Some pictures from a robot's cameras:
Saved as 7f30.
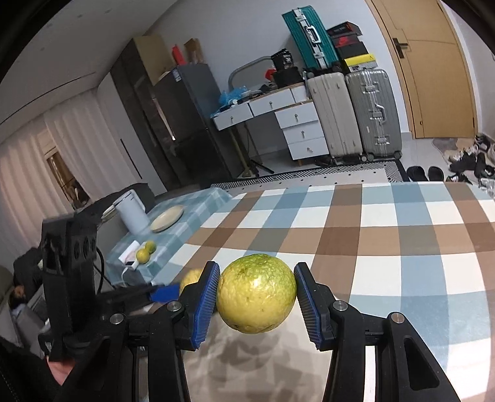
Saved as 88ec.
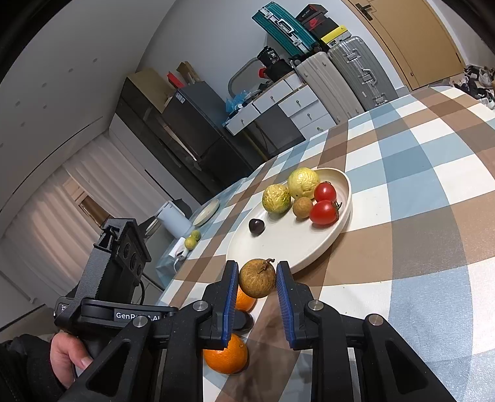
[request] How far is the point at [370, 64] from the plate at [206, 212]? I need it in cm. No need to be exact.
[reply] Around 207 centimeters
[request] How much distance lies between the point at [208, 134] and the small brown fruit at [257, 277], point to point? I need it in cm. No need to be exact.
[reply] Around 303 centimeters
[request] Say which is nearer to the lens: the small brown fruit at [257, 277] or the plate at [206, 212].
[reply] The small brown fruit
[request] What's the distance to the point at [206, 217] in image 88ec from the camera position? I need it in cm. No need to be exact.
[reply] Around 123 centimeters
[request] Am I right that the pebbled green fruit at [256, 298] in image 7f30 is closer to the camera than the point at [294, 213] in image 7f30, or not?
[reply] Yep
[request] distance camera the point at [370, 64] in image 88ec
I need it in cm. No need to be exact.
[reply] Around 136 centimeters
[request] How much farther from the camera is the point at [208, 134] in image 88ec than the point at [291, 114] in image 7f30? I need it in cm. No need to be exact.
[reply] 94 centimeters
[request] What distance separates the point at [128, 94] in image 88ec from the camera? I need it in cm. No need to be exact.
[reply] Around 300 centimeters
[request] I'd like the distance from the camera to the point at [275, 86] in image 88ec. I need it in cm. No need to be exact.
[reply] Around 203 centimeters
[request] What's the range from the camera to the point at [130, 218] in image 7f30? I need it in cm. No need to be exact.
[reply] Around 121 centimeters
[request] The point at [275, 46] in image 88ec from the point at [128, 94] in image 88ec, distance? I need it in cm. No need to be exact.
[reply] Around 289 centimeters
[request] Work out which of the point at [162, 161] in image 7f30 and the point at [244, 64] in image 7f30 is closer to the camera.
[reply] The point at [244, 64] in image 7f30
